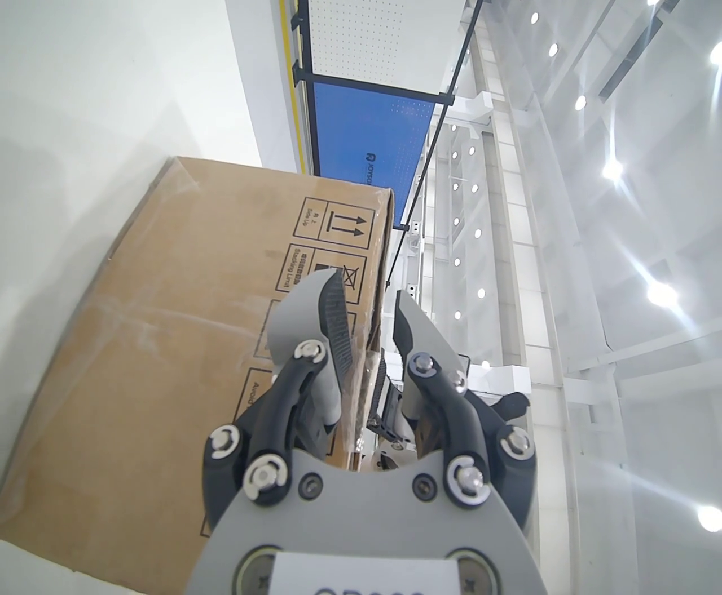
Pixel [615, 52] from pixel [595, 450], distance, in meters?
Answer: 10.38
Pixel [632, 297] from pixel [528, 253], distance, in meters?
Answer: 3.14
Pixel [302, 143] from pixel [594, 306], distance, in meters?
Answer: 8.68
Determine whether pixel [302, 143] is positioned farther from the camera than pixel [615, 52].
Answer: no
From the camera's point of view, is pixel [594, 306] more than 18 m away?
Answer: no
